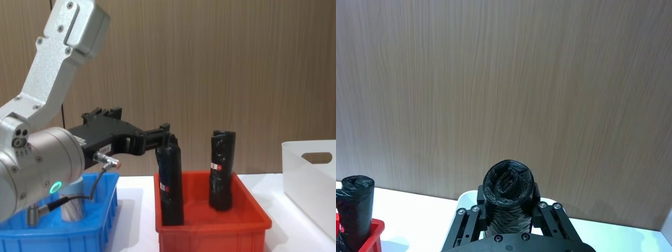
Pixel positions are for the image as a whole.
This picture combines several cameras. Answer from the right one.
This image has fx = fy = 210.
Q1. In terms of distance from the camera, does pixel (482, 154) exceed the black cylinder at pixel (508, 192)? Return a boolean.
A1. true

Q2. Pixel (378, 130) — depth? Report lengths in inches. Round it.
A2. about 19 in

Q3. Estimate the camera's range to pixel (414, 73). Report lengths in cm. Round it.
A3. about 43 cm

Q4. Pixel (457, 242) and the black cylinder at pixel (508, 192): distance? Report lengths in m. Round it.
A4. about 0.04 m

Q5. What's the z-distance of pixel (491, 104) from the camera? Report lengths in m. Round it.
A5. about 0.44 m

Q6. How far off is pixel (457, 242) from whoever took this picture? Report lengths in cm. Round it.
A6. about 12 cm

